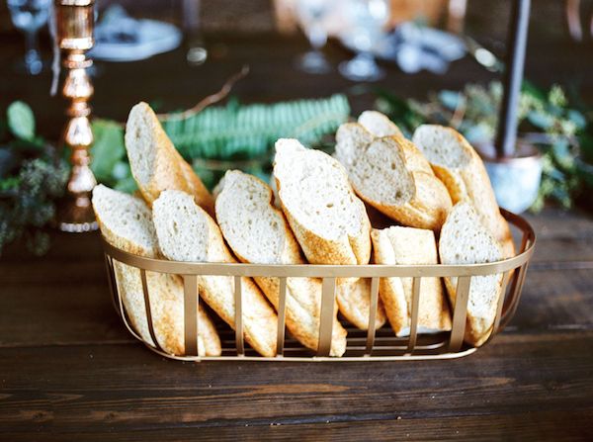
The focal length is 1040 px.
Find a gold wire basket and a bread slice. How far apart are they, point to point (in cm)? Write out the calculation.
Gold wire basket: at (328, 275), depth ≈ 80.4 cm
Bread slice: at (273, 247), depth ≈ 82.3 cm
Offset in the image plane ≈ 4.8 cm
Depth offset = 82.3 - 80.4 = 1.9 cm
Total distance = √(offset in the image plane² + depth offset²) = √(4.8² + 1.9²) = 5.2 cm
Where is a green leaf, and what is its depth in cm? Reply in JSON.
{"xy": [107, 149], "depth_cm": 114.5}
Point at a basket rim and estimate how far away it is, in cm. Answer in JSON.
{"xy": [329, 268], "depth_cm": 80.2}
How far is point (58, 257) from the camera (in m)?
1.056
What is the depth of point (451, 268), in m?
0.817
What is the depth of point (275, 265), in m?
0.798
